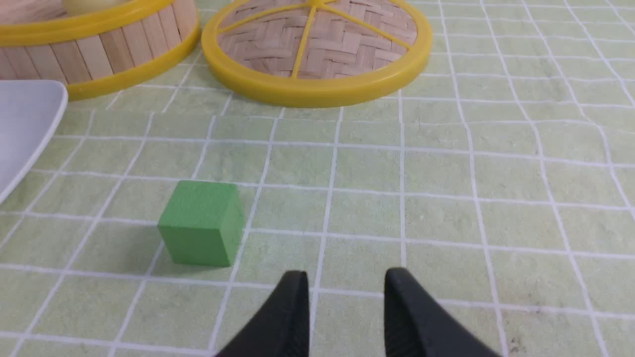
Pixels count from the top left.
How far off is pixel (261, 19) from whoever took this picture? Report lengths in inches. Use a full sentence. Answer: The range from the camera to pixel (261, 19) is 16.6 in.
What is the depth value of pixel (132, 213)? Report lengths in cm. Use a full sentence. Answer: The z-distance from the camera to pixel (132, 213) is 28.7 cm.
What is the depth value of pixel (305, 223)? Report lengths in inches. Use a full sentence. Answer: Pixel (305, 223) appears at a camera distance of 10.9 in.
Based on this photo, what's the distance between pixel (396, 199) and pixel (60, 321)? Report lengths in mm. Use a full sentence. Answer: The direct distance between pixel (396, 199) and pixel (60, 321) works out to 200 mm.
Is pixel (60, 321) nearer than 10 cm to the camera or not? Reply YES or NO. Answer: NO
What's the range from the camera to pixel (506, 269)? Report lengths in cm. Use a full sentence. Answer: Pixel (506, 269) has a depth from the camera of 24.8 cm.
